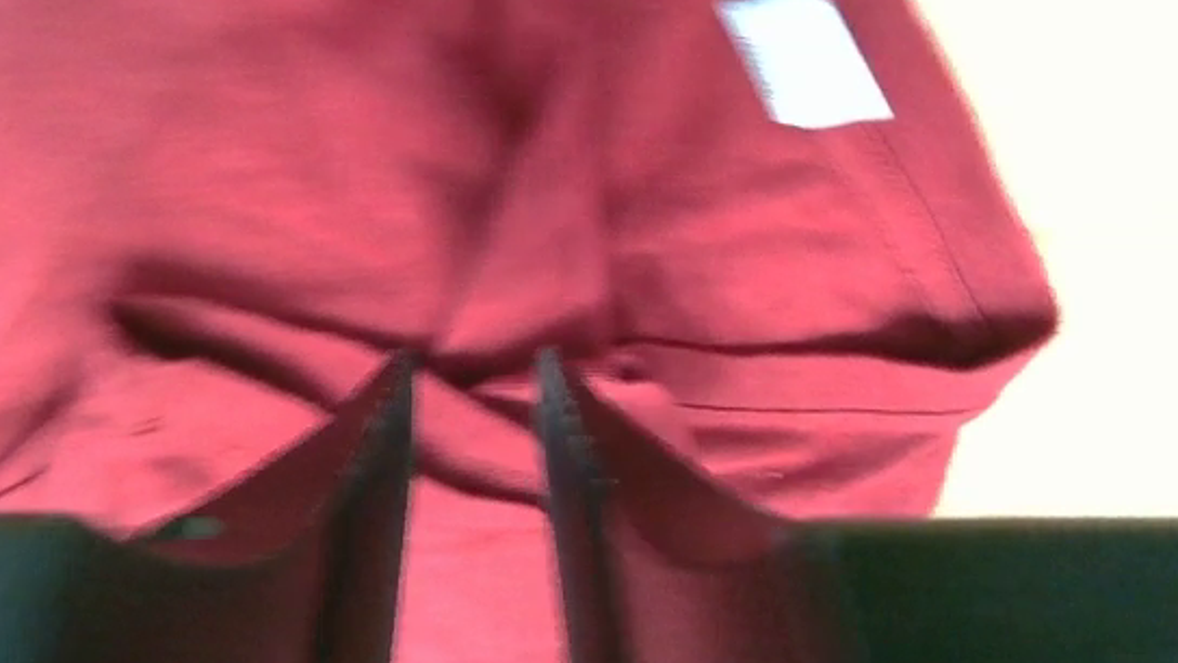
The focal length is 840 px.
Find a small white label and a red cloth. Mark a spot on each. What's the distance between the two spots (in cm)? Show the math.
Small white label: pixel (806, 55), depth ≈ 14.7 cm
Red cloth: pixel (299, 111), depth ≈ 14.3 cm
Difference in the image plane ≈ 8.9 cm
Depth difference = 14.7 − 14.3 = 0.4 cm
Total distance = √(difference in the image plane² + depth difference²) = √(8.9² + 0.4²) = 8.9 cm
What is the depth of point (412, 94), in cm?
14.3
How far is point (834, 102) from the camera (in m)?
0.153
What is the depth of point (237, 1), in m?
0.129
